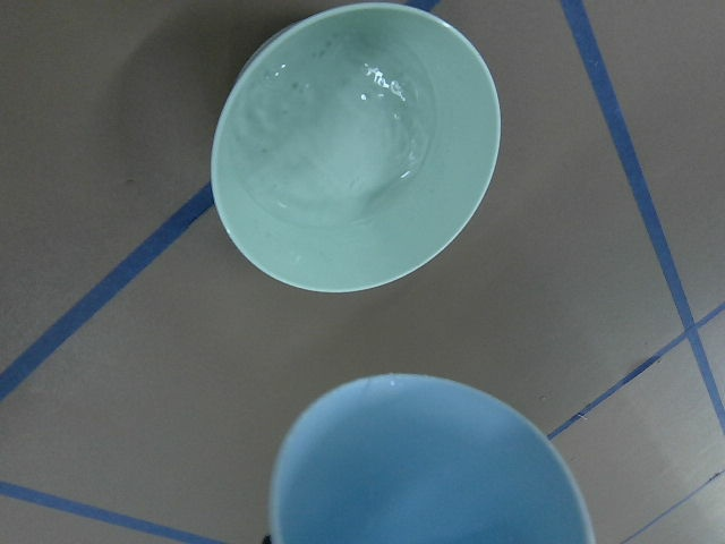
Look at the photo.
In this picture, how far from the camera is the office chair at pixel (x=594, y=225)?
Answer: Not found.
In this picture, how far from the camera is the point at (x=134, y=281)?
Answer: Approximately 248 mm.
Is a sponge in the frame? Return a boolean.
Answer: False
